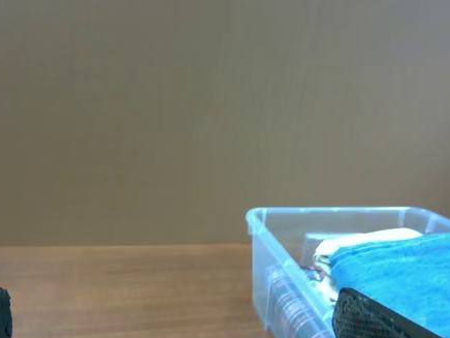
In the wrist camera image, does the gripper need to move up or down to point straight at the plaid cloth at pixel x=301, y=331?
down

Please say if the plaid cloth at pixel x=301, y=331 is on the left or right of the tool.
right

